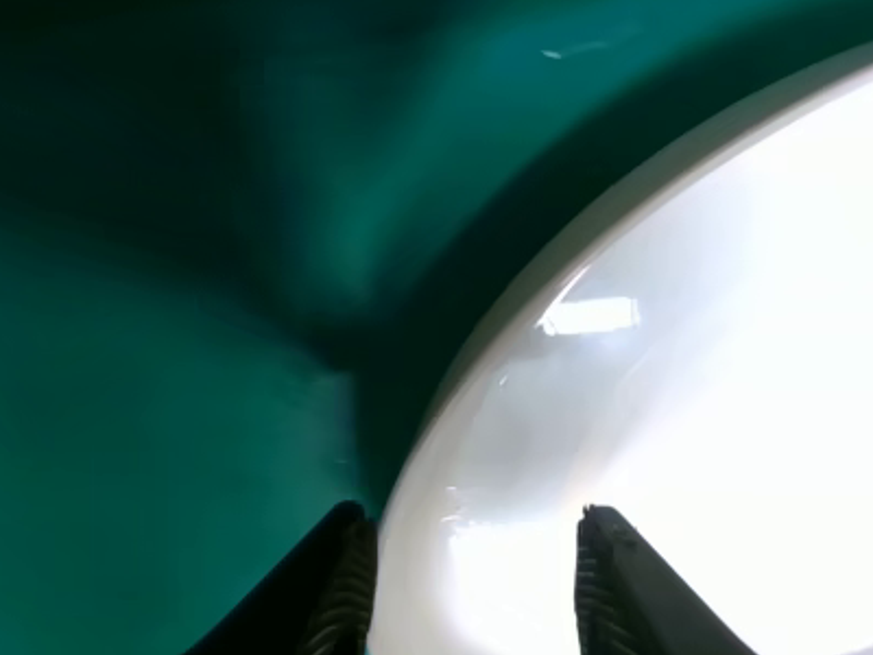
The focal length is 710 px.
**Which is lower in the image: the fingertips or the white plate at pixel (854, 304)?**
the fingertips

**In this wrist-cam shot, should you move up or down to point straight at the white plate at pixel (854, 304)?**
up

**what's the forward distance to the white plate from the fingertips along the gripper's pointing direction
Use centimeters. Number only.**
3.2

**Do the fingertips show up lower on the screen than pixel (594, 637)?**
no

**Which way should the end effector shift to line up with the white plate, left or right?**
right

